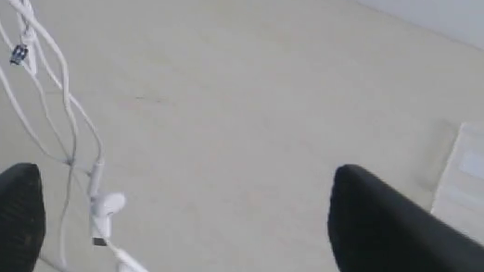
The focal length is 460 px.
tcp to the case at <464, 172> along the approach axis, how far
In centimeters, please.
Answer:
28.1 centimetres
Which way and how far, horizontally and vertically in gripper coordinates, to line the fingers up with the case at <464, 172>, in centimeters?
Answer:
27.3 centimetres to the right; 17.6 centimetres down
